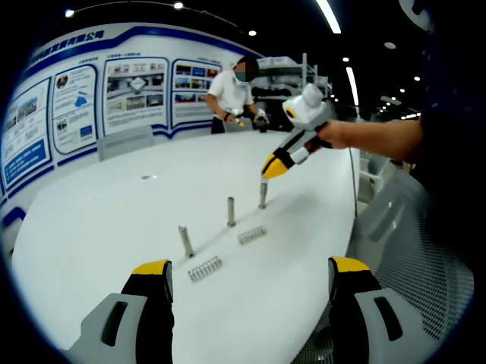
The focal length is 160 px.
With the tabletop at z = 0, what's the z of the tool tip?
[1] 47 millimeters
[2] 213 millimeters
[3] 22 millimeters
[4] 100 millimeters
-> 4
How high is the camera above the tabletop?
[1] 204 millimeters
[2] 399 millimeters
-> 1
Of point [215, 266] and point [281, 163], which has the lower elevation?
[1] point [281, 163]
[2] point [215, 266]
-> 2
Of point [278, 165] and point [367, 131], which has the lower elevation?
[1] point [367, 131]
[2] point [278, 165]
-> 2
